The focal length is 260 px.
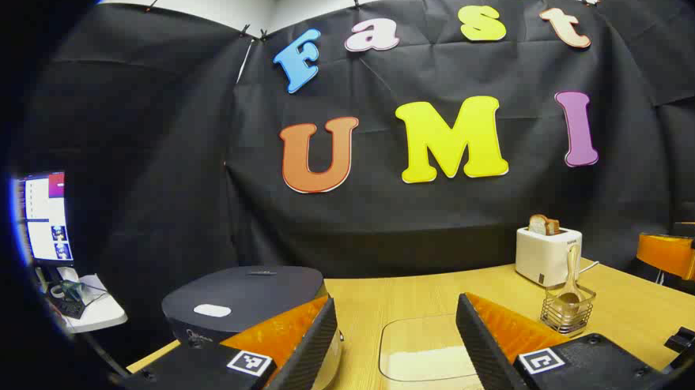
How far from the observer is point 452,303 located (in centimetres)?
50.1

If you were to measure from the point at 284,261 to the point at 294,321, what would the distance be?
85.0 centimetres

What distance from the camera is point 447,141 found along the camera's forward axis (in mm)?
702

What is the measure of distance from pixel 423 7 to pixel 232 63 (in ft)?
3.018

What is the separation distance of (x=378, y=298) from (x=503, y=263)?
422mm

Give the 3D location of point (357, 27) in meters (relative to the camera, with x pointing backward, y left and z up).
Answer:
(-0.842, 0.004, 0.801)

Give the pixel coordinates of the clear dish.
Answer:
(428, 369)

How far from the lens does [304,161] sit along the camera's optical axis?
881 millimetres

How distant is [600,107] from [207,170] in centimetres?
145.2

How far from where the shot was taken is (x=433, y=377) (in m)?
0.223

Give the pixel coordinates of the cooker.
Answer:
(245, 305)

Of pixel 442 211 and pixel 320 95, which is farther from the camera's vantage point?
pixel 320 95

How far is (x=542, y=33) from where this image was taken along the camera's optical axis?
1.687 ft

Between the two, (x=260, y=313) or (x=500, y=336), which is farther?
(x=260, y=313)

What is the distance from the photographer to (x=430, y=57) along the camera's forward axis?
0.718 m

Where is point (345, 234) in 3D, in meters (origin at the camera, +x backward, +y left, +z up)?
(-0.811, 0.010, -0.147)

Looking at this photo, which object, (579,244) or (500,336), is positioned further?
(579,244)

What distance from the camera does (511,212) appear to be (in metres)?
0.633

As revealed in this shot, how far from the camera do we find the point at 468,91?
66.5 cm
